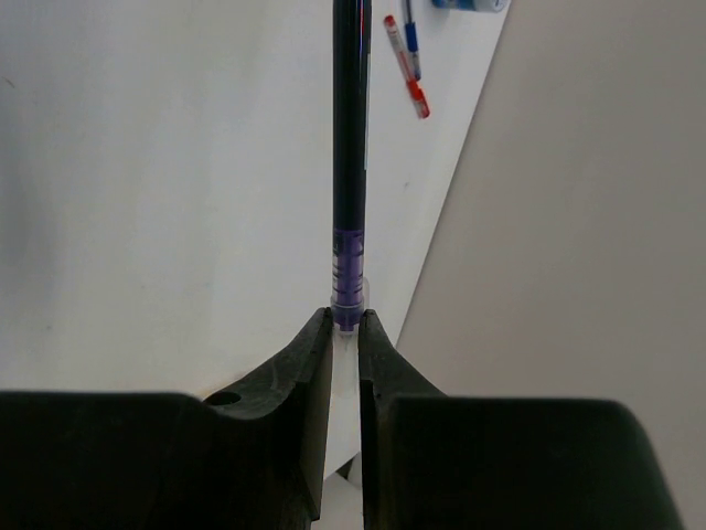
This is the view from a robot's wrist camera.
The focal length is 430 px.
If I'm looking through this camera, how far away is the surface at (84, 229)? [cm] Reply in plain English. Looks like 26.8 cm.
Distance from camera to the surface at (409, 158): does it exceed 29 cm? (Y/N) Y
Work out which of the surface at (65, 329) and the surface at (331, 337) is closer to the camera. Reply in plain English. The surface at (331, 337) is in front.
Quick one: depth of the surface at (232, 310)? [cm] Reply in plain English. It's about 40.4 cm away.
